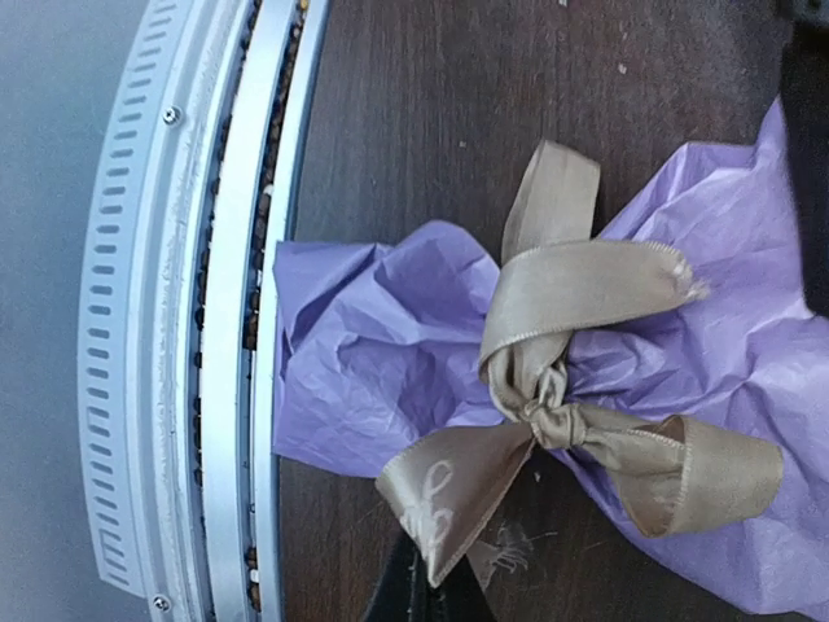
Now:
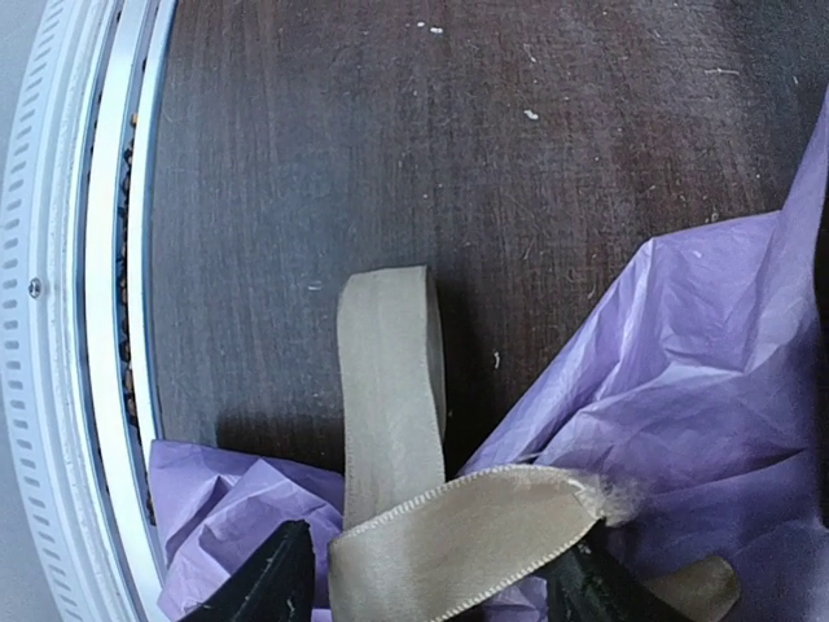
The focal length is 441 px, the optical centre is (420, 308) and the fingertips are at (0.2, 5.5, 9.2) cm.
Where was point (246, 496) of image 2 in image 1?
[425, 240]
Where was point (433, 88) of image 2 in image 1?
[559, 36]
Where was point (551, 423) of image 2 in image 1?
[636, 222]
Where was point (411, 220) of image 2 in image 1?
[540, 115]
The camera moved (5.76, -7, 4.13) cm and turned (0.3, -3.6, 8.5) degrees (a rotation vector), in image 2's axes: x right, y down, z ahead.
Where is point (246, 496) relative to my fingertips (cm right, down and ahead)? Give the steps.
Match in image 1: (425, 240)
Lens distortion: too large to triangulate
Depth by eye ≈ 10.5 cm
Right of the camera ≈ -4.7 cm
Down from the camera ≈ 5.1 cm
Offset = (right, down, depth) − fingertips = (-4.7, 5.1, 10.5) − (0.2, 5.5, 9.2) = (-4.9, -0.4, 1.3) cm
Would closing now pinch that exact spot? maybe
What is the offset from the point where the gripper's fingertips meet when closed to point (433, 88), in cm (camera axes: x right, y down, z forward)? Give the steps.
Match in image 1: (559, 36)
Lens distortion: too large to triangulate
Depth by eye ≈ 14.5 cm
Right of the camera ≈ 0.4 cm
Down from the camera ≈ -7.9 cm
Offset = (right, down, depth) − fingertips = (0.4, -7.9, 14.5) − (0.2, 5.5, 9.2) = (0.2, -13.4, 5.3) cm
Would closing now pinch that exact spot? no
